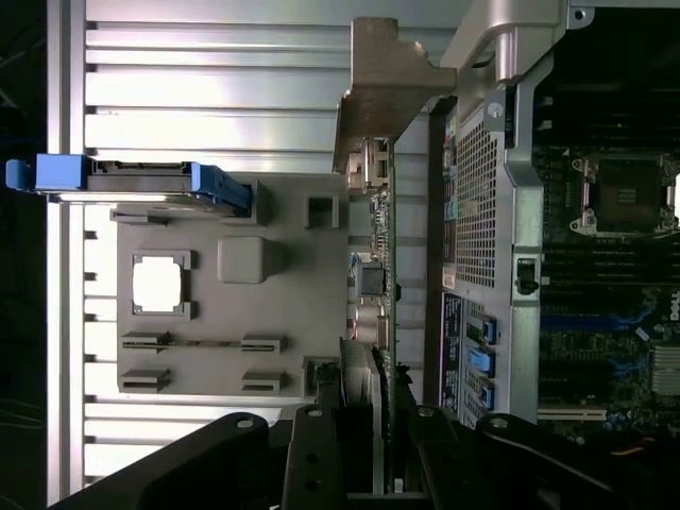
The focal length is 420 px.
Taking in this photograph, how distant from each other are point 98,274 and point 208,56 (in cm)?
23.3

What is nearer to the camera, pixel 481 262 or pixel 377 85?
pixel 377 85

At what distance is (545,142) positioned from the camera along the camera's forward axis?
37.1cm

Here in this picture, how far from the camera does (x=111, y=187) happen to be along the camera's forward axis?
24.1cm

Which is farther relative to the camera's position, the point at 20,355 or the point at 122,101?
the point at 20,355

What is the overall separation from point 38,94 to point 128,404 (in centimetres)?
130.3

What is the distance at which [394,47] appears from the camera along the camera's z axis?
99 mm

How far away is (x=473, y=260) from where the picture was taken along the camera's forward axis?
0.295 meters

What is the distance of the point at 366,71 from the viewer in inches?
3.87

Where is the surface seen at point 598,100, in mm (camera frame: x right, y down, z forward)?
(232, -143, 369)

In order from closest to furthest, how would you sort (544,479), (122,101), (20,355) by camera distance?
(544,479), (122,101), (20,355)

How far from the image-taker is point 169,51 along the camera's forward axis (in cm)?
39.3

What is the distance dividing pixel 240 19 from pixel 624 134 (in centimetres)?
36.6

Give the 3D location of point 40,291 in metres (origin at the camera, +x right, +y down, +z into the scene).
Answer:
(-0.919, 0.097, 1.276)

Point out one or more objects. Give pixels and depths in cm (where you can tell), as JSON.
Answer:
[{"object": "blue caddy", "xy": [139, 180], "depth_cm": 24.0}, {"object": "holder", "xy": [230, 309], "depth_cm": 39.1}, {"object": "gpu", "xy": [384, 255]}, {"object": "open computer case", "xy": [511, 211], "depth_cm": 22.9}]

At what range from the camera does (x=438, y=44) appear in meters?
0.385

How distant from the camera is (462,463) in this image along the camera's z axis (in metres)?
0.083

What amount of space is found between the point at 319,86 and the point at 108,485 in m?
0.375
